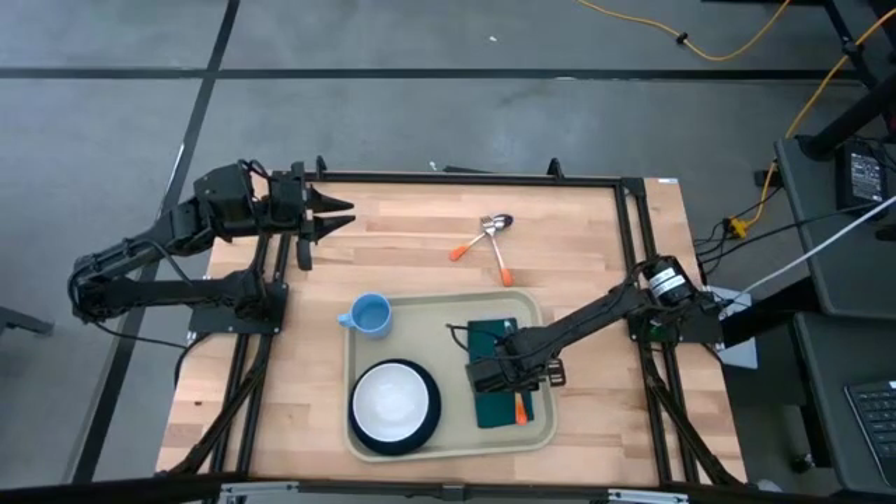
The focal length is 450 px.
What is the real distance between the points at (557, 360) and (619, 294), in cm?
28.3
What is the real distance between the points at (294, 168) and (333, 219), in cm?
10.6
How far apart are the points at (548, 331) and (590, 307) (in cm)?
8.0
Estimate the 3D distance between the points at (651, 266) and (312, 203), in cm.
56.2
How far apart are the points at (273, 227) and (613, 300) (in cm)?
54.2
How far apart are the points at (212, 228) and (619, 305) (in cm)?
61.4
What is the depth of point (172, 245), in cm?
66.8
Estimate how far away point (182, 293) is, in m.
0.844
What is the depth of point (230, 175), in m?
0.634
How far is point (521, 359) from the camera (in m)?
0.739
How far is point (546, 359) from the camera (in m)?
0.719
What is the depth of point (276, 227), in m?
0.711
